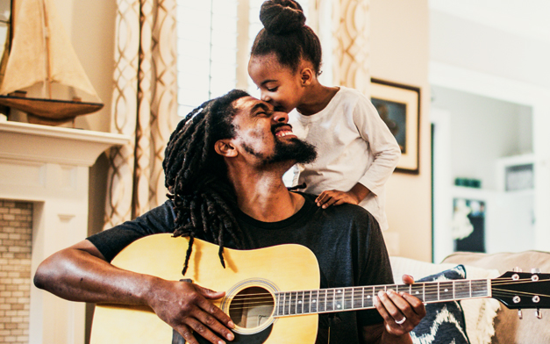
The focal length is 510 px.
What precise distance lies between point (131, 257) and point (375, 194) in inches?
28.8

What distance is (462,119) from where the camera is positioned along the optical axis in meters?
5.83

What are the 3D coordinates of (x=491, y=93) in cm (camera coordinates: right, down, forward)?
(203, -74, 482)

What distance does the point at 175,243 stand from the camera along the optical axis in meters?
1.27

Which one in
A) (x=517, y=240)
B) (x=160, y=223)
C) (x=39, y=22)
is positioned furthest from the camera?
(x=517, y=240)

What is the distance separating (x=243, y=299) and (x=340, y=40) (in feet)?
6.41

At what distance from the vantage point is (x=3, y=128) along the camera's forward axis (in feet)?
6.18

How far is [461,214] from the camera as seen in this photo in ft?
17.9

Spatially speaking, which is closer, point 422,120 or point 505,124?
point 422,120

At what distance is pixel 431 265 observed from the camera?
1980mm

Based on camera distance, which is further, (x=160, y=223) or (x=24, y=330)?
(x=24, y=330)

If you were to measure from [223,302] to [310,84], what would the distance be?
29.0 inches

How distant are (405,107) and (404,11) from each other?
0.61 m

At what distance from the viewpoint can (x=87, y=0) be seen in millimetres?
2332

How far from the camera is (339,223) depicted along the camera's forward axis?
1331 millimetres

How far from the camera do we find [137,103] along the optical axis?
2258mm

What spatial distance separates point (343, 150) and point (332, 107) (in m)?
0.14

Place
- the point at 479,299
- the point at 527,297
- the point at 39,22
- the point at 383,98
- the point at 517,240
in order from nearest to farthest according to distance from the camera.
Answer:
1. the point at 527,297
2. the point at 479,299
3. the point at 39,22
4. the point at 383,98
5. the point at 517,240

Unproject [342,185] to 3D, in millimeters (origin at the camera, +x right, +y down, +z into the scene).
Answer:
(204, 41, 1543)

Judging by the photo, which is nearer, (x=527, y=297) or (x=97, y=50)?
(x=527, y=297)

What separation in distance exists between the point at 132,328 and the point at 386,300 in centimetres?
58

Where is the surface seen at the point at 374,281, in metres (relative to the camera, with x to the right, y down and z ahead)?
(0.24, 0.27, 1.24)

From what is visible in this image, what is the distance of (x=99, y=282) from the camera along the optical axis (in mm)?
1189
